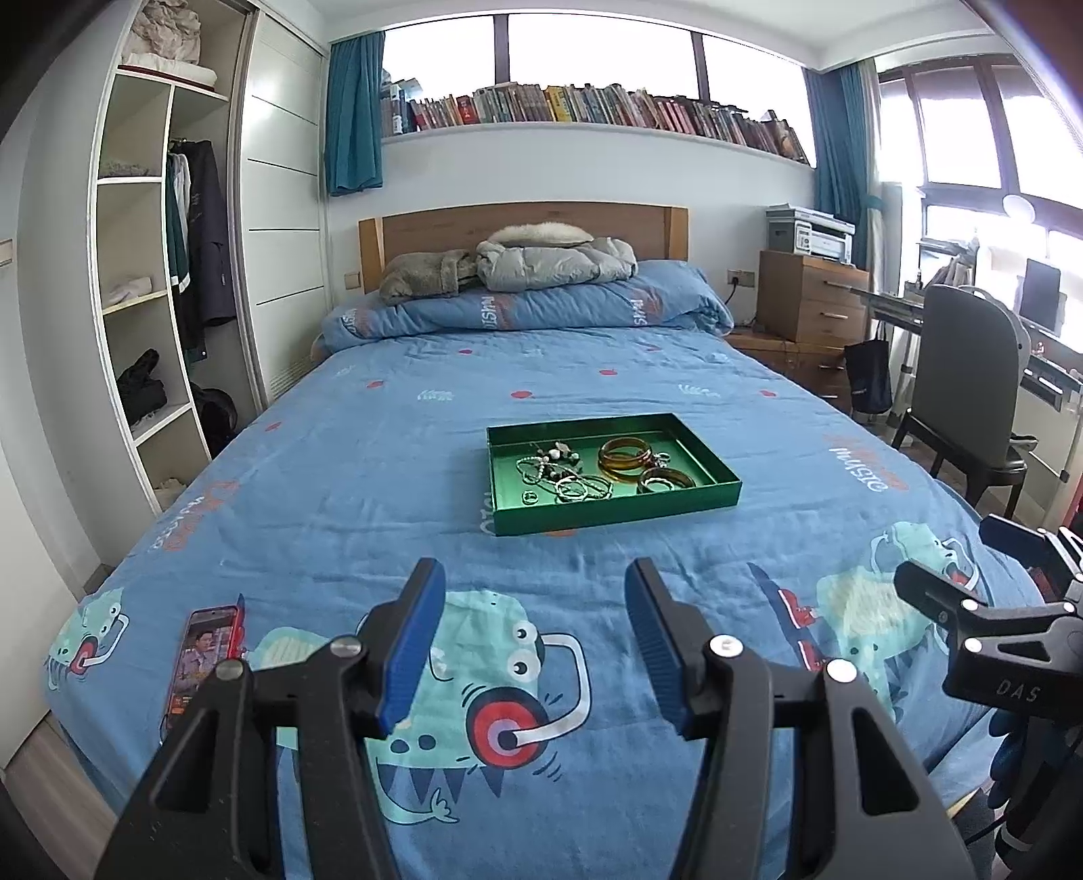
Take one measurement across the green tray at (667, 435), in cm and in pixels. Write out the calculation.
Real size ≈ 30.9 cm
Opposite edges: (490, 482), (722, 461)
Apparent size = √((722 - 490)² + (482 - 461)²) = 233 px
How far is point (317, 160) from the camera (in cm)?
145.6
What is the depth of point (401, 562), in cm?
41.0
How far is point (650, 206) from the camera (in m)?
1.644
